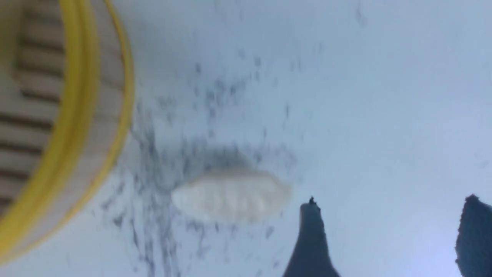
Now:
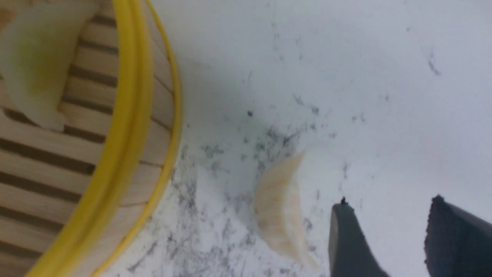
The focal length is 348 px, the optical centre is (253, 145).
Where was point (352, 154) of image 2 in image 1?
[293, 97]
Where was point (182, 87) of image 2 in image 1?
[131, 42]
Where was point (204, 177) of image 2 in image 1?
[160, 126]
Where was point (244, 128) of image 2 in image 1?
[194, 79]
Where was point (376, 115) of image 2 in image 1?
[313, 60]
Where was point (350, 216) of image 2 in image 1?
on the gripper
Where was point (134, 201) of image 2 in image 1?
[95, 151]
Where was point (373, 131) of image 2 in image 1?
[311, 75]
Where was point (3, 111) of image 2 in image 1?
out of view
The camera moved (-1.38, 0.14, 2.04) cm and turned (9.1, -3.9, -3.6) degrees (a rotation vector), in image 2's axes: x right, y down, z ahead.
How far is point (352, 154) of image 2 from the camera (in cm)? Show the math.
Match in image 1: (293, 97)
Lens distortion: small
Without the rotation = (293, 97) rotated by (-9.1, 3.9, 3.6) degrees = (318, 156)
Parallax in x = 318 - 352 = -34 px
Pixels from centre = 318 - 253 = 65 px
Depth = (focal length * move right - pixels from centre * move ahead) / parallax = (348 * (-1.38) - 65 * 2.04) / (-34) = (-480.24 - 132.6) / (-34) = -612.84 / (-34) = 18.0 cm
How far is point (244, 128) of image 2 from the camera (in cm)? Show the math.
Match in image 1: (194, 79)
Lens distortion: small
Without the rotation = (194, 79) rotated by (-9.1, 3.9, 3.6) degrees = (221, 133)
Parallax in x = 221 - 244 = -23 px
Pixels from centre = 221 - 253 = -32 px
Depth = (focal length * move right - pixels from centre * move ahead) / parallax = (348 * (-1.38) - (-32) * 2.04) / (-23) = (-480.24 - (-65.28)) / (-23) = -414.96 / (-23) = 18.0 cm
